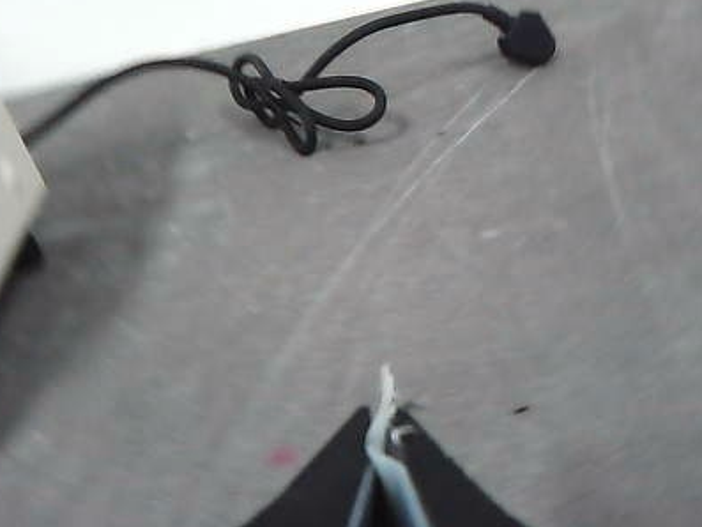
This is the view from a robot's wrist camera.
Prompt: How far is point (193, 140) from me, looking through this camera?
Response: approx. 56.2 cm

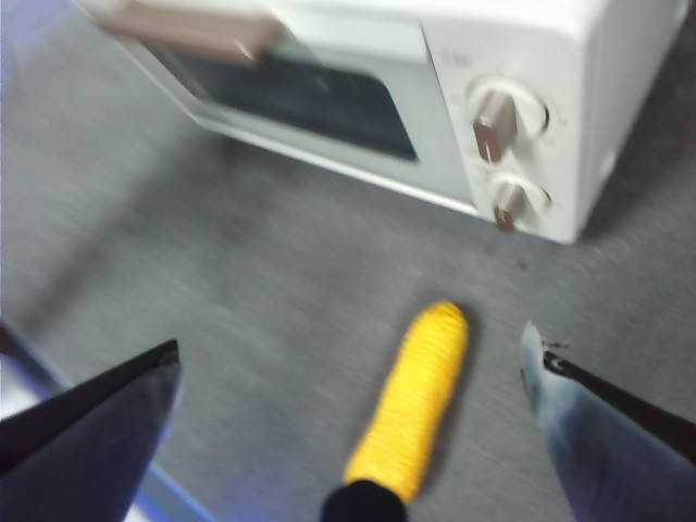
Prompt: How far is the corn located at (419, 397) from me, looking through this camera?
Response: approx. 30.4 cm

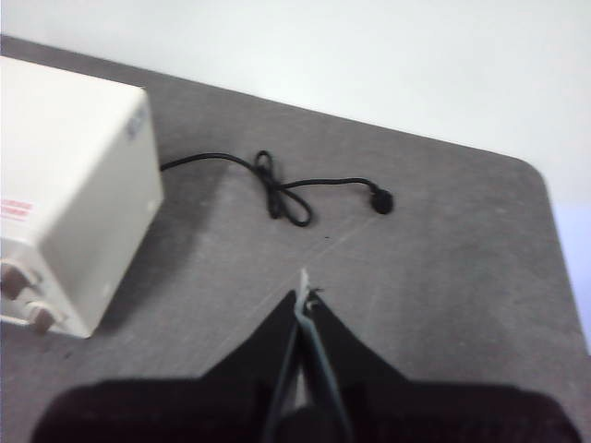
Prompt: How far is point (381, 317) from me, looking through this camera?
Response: approx. 53.2 cm

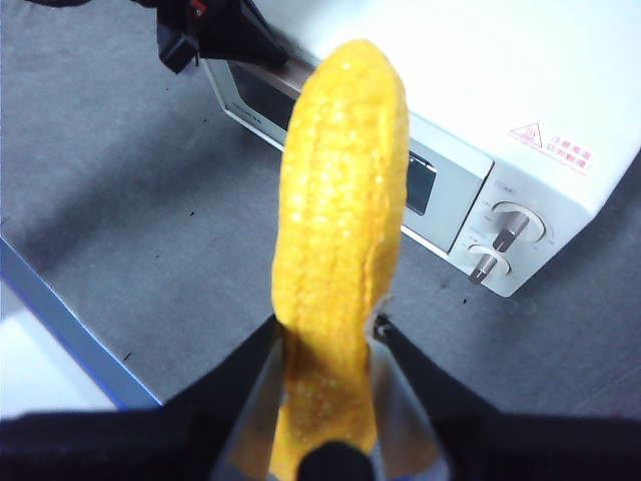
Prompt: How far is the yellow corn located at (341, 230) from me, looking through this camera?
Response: approx. 10.8 cm

